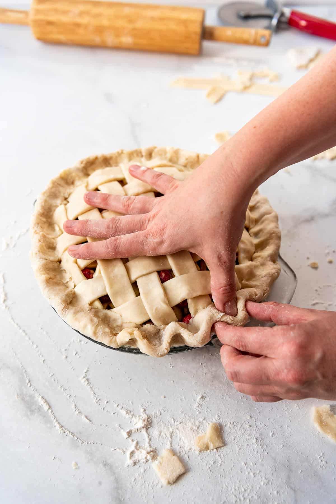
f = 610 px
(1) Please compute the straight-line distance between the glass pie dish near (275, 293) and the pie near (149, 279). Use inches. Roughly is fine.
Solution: Approximately 6 inches.
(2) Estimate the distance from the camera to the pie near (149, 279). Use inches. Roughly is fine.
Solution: Approximately 22 inches.
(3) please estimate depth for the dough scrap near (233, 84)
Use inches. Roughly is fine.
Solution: Approximately 33 inches.
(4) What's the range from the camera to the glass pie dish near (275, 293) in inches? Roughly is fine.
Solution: Approximately 25 inches.
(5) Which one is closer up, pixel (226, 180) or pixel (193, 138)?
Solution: Pixel (226, 180).
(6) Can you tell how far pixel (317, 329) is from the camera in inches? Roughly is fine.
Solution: Approximately 18 inches.
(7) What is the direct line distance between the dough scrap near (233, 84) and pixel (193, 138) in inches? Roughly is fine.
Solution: Approximately 5 inches.
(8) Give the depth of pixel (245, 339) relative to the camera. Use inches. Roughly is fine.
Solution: Approximately 20 inches.
